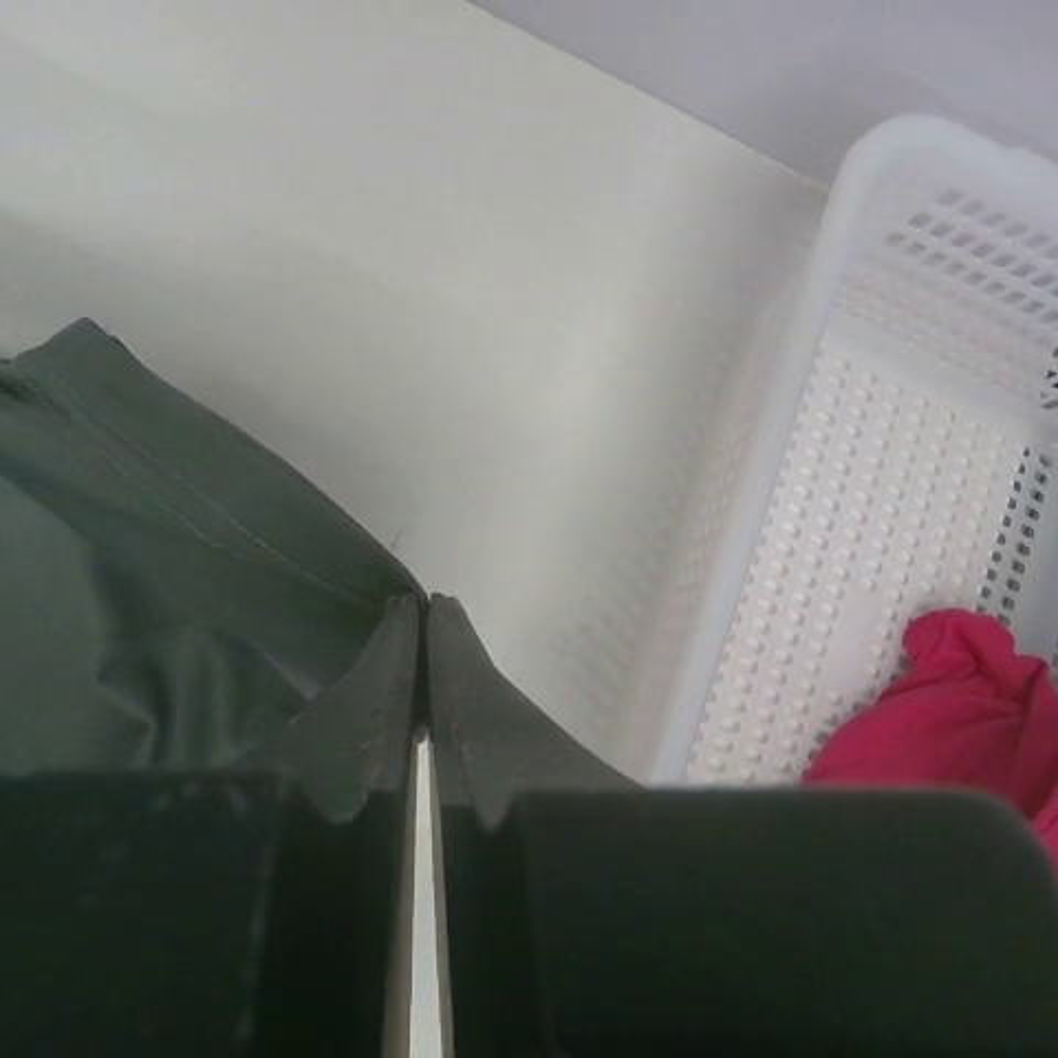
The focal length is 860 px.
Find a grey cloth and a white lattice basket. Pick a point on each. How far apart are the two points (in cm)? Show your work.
Grey cloth: pixel (23, 563), depth ≈ 32.3 cm
White lattice basket: pixel (920, 452), depth ≈ 42.7 cm
Difference across the image ≈ 40.3 cm
Depth difference = 42.7 − 32.3 = 10.4 cm
Distance = √(difference across the image² + depth difference²) = √(40.3² + 10.4²) = 41.6 cm
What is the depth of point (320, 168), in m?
0.378
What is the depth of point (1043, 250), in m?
0.356
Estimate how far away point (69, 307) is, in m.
0.352
